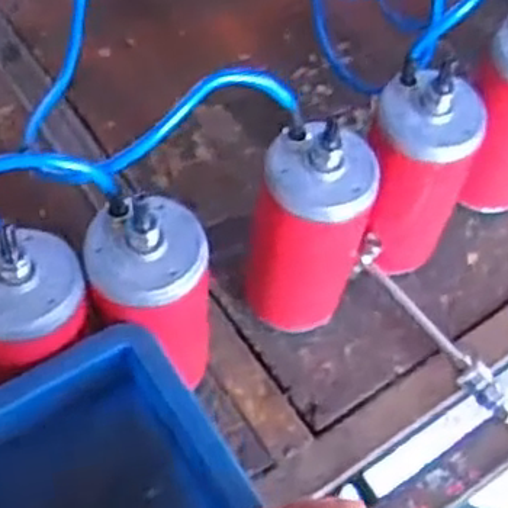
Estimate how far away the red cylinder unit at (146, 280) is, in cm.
59.6
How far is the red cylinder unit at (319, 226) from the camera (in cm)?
62.4
